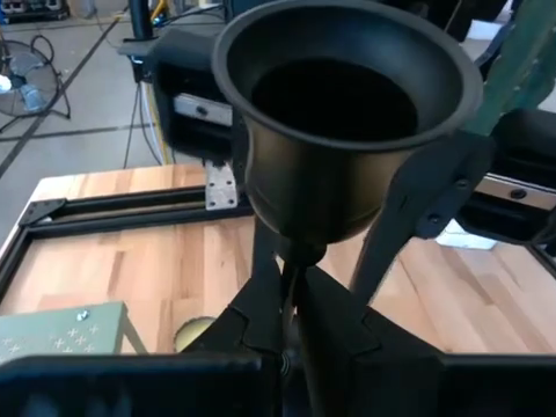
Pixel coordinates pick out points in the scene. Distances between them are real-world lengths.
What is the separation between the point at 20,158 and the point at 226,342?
291.0 cm

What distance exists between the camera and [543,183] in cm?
15.4

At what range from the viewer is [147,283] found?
0.50 meters

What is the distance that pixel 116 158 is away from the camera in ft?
7.76

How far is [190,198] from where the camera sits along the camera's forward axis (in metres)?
0.62

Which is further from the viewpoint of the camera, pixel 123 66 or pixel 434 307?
pixel 123 66

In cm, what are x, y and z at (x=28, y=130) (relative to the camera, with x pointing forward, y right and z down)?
(265.7, -185.6, -58.1)

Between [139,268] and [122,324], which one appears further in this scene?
[139,268]

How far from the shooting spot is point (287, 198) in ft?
0.24

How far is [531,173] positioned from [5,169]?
281.7 cm

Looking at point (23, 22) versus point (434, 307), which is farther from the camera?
point (23, 22)

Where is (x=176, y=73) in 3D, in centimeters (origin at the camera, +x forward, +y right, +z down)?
(15.4, -4.2, -5.6)

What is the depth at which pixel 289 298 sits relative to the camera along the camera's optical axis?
0.10m

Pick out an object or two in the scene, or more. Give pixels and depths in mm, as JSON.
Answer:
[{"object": "black candle stick holder", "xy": [344, 116], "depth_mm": 91}]

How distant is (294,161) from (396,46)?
0.123 ft

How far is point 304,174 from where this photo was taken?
6.7 cm

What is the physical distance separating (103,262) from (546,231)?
52.2cm

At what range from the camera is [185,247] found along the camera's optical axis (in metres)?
0.55
